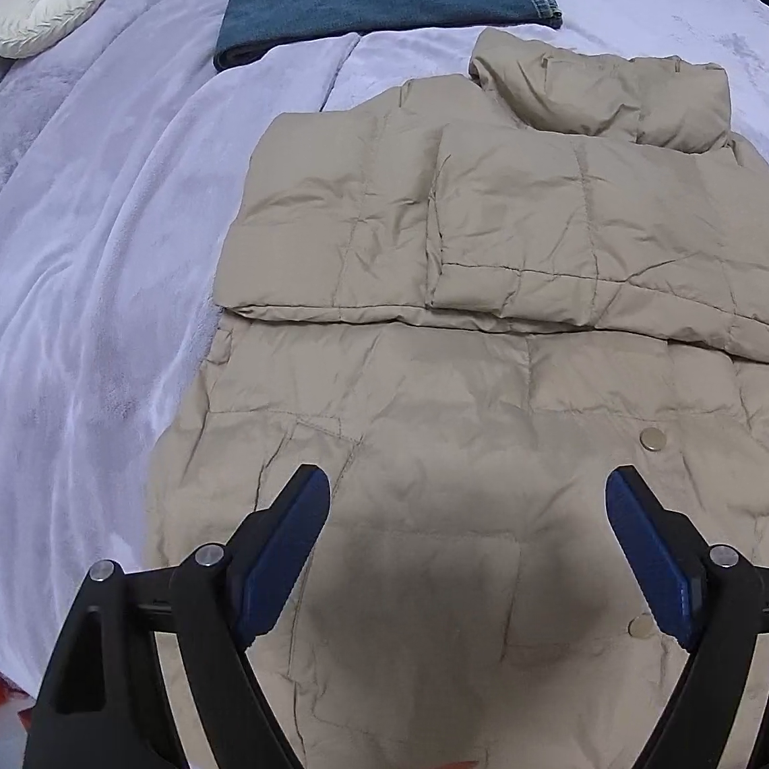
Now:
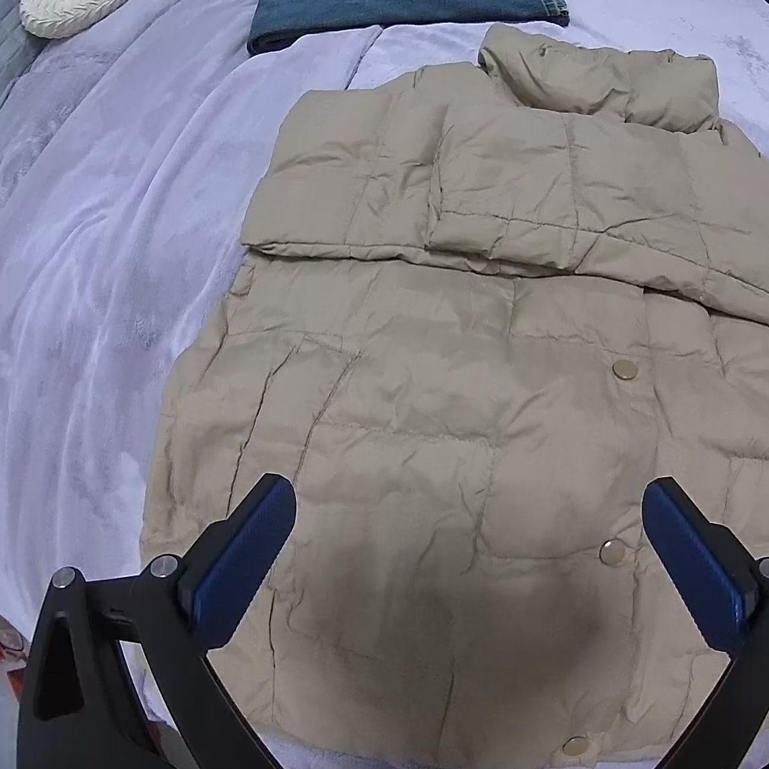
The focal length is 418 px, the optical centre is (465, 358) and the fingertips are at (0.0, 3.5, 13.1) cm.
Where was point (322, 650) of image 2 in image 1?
[352, 736]
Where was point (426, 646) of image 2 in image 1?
[459, 727]
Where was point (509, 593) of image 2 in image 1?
[540, 677]
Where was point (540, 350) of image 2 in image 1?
[565, 428]
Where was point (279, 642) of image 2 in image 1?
[306, 730]
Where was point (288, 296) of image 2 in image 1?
[274, 368]
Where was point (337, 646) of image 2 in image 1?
[367, 732]
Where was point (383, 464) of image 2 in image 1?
[401, 567]
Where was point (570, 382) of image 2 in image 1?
[599, 462]
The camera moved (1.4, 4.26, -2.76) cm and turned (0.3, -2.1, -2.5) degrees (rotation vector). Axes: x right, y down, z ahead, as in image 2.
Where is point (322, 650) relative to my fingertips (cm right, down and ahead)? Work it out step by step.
In image 1: (352, 736)
Lens distortion: too large to triangulate
Depth by eye ~ 17.7 cm
Right of the camera ~ -7.8 cm
Down from the camera ~ 15.9 cm
Offset = (right, down, depth) - fingertips = (-7.8, 15.9, 17.7) - (0.0, 3.5, 13.1) = (-7.8, 12.4, 4.6) cm
Between the fingers? no
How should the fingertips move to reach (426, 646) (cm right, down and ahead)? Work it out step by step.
In image 1: (459, 727)
Lens distortion: too large to triangulate
Depth by eye ~ 17.7 cm
Right of the camera ~ -2.0 cm
Down from the camera ~ 14.8 cm
Offset = (right, down, depth) - fingertips = (-2.0, 14.8, 17.7) - (0.0, 3.5, 13.1) = (-2.0, 11.3, 4.6) cm
Between the fingers? no
